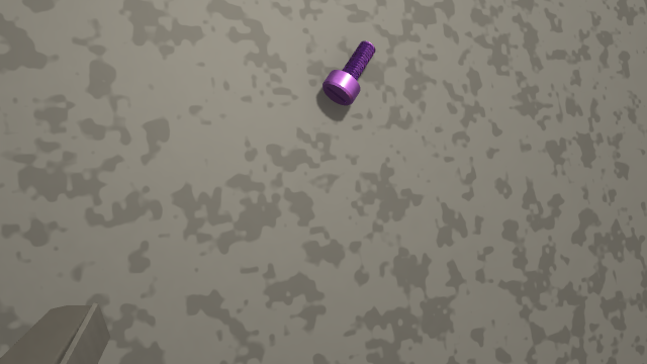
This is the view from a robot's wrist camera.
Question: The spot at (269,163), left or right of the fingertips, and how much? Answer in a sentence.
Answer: Centering the tool tip on the spot at (269,163) calls for a sideways translation of 37 millimetres to the left.

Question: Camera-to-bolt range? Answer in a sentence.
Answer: From the viewpoint of this photo, the bolt is 203 millimetres away.

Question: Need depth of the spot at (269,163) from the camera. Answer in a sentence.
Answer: The camera is separated from the spot at (269,163) by 202 millimetres.

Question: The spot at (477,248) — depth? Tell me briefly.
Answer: The spot at (477,248) sits 234 millimetres from the camera.

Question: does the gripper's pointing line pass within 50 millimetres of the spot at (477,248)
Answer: no

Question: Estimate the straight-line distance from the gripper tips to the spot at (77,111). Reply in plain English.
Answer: Straight-line range from the fingertips to the spot at (77,111): 142 millimetres.

